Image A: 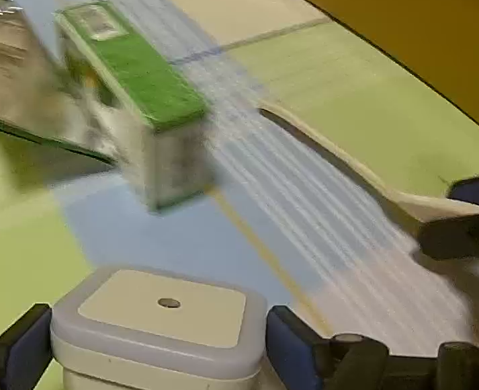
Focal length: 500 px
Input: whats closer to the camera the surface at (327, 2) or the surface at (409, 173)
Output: surface at (409, 173)
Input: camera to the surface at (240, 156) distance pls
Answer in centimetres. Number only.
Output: 25.4
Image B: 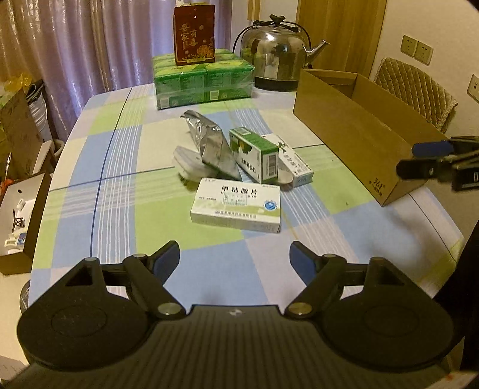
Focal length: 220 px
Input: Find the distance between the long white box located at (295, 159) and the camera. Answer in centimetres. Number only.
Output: 36.6
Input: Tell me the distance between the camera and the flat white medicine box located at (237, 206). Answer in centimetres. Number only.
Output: 29.3
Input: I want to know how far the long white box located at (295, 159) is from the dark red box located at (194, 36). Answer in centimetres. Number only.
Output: 39.1
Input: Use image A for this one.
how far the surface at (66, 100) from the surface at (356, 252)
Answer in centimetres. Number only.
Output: 15.2
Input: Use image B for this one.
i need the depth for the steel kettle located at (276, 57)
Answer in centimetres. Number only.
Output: 56.8
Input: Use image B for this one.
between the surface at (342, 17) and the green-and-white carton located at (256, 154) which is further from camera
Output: surface at (342, 17)
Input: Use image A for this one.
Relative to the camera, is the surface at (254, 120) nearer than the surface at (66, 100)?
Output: no
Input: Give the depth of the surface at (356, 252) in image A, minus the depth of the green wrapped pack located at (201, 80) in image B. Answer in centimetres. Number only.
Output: -27.2
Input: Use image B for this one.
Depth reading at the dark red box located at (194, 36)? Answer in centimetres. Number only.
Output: 44.4
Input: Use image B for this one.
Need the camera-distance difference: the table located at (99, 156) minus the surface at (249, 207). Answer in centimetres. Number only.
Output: 9.6
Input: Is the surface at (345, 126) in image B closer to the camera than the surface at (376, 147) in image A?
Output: no
